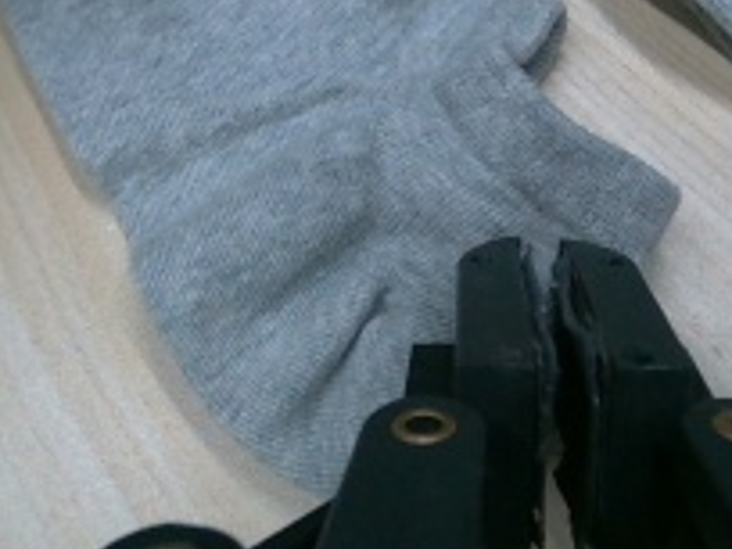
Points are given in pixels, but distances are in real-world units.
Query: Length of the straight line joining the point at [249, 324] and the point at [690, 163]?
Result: Roughly 7.4cm in a straight line.
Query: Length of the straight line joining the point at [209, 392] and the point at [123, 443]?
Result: Roughly 2.3cm in a straight line.
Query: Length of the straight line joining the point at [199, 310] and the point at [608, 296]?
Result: Roughly 5.2cm in a straight line.
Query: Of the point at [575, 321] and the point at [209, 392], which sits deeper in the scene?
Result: The point at [209, 392], I'd say.
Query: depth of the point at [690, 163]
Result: 12.2cm.
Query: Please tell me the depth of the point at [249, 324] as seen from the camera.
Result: The depth is 10.3cm.
